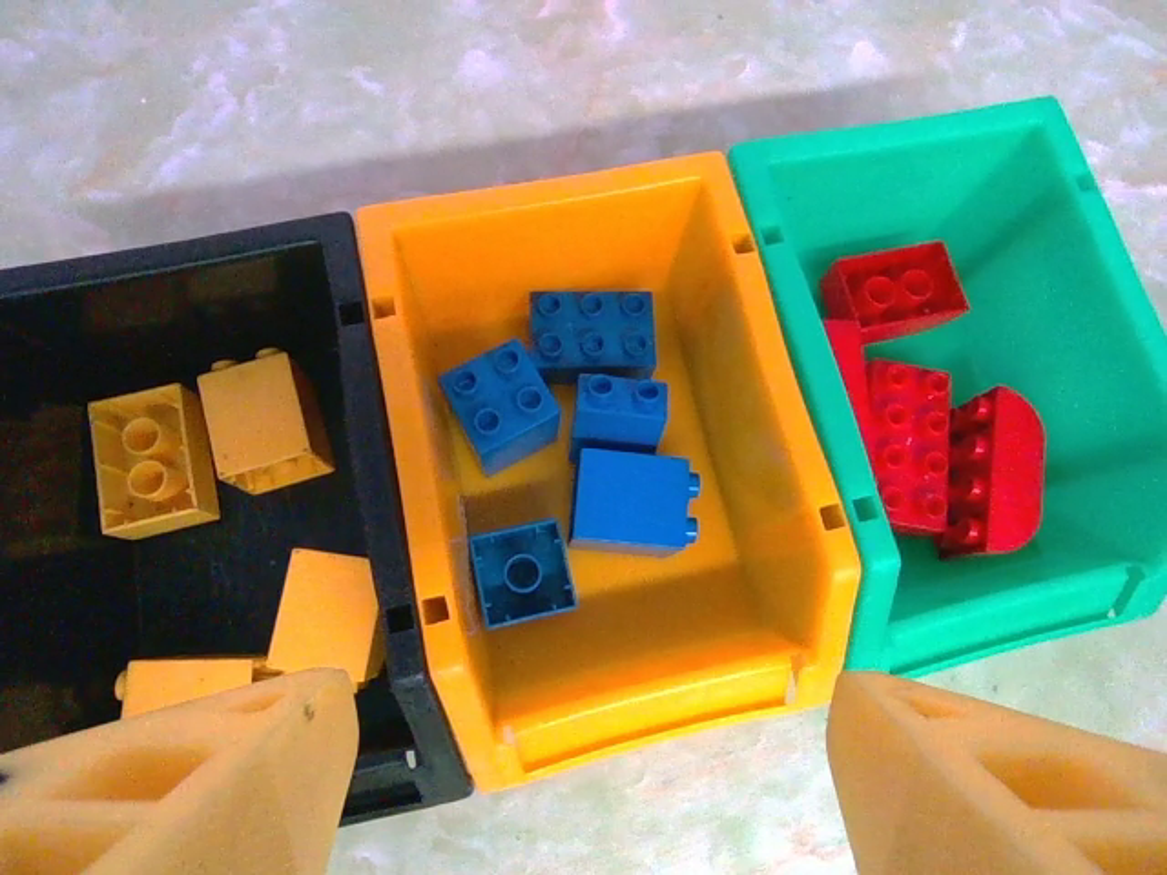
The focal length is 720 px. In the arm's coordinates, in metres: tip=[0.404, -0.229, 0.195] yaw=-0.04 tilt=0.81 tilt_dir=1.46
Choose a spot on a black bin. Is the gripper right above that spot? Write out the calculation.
Black bin: at (374, 474)
Going straight down, the gripper lands at: (557, 656)
Error right in the picture ≈ -0.054 m
Error up in the picture ≈ 0.048 m
Picture right, in the arm's axes = (cos(yaw), sin(yaw)) = (cos(-0.04), sin(-0.04)) = (0.999, -0.040)
Picture up, in the arm's axes = (-sin(yaw), cos(yaw)) = (0.040, 0.999)
Move = error right × picture right + error up × picture up = -0.054 × (0.999, -0.040) + 0.048 × (0.040, 0.999) = (-0.052, 0.050) m
Goal = tip + move = (0.404, -0.229) + (-0.052, 0.050) = (0.352, -0.179) m
Distance to move = √((-0.052)² + 0.050²) = 0.072 m
Lined up (within 0.02 m)? 0.072 ≥ 0.02, so no
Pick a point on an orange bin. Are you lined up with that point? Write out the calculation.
Orange bin: at (766, 456)
Going straight down, the gripper lands at: (557, 656)
Error right in the picture ≈ 0.063 m
Error up in the picture ≈ 0.062 m
Picture right, in the arm's axes = (cos(yaw), sin(yaw)) = (cos(-0.04), sin(-0.04)) = (0.999, -0.040)
Picture up, in the arm's axes = (-sin(yaw), cos(yaw)) = (0.040, 0.999)
Move = error right × picture right + error up × picture up = 0.063 × (0.999, -0.040) + 0.062 × (0.040, 0.999) = (0.065, 0.059) m
Goal = tip + move = (0.404, -0.229) + (0.065, 0.059) = (0.469, -0.170) m
Distance to move = √(0.065² + 0.059²) = 0.088 m
Lined up (within 0.02 m)? 0.088 ≥ 0.02, so no
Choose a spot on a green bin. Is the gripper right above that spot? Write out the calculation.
Green bin: at (1094, 365)
Going straight down, the gripper lands at: (557, 656)
Error right in the picture ≈ 0.180 m
Error up in the picture ≈ 0.097 m
Picture right, in the arm's axes = (cos(yaw), sin(yaw)) = (cos(-0.04), sin(-0.04)) = (0.999, -0.040)
Picture up, in the arm's axes = (-sin(yaw), cos(yaw)) = (0.040, 0.999)
Move = error right × picture right + error up × picture up = 0.180 × (0.999, -0.040) + 0.097 × (0.040, 0.999) = (0.184, 0.090) m
Goal = tip + move = (0.404, -0.229) + (0.184, 0.090) = (0.588, -0.139) m
Distance to move = √(0.184² + 0.090²) = 0.205 m
Lined up (within 0.02 m)? 0.205 ≥ 0.02, so no
